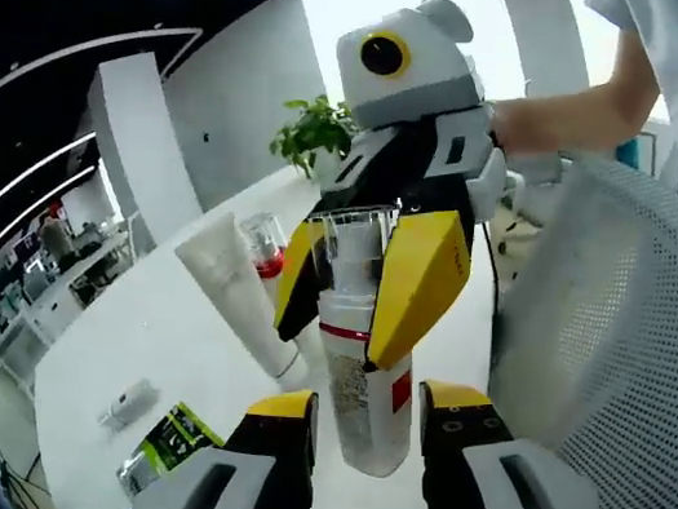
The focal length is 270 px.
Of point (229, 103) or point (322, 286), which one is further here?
point (229, 103)

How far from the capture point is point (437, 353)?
258 mm

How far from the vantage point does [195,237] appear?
184mm

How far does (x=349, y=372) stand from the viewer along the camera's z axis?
0.088m

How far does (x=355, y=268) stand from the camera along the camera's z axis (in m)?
0.087

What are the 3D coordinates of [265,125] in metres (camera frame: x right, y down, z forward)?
(-0.796, -1.357, 2.612)

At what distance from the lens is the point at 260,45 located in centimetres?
213.7

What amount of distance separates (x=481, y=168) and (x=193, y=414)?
36.5 cm

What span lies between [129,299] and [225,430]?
624mm

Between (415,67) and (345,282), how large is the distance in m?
0.112

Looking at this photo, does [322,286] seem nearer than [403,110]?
Yes

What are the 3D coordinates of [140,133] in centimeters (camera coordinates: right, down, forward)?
(-204.0, -122.3, 203.5)

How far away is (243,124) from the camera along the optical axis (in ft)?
8.785

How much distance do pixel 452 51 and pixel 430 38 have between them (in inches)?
0.50

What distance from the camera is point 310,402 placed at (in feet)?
0.304

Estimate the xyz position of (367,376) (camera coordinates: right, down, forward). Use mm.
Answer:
(9, 41, 85)

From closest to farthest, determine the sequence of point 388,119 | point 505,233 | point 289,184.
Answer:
point 388,119 → point 289,184 → point 505,233

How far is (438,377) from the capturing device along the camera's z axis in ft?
0.762

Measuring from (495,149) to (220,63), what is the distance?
3.424 metres

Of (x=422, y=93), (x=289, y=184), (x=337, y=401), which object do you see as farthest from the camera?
(x=289, y=184)

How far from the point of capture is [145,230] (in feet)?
7.299

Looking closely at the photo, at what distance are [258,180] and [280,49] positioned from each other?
149.1 cm

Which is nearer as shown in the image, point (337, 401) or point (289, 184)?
point (337, 401)
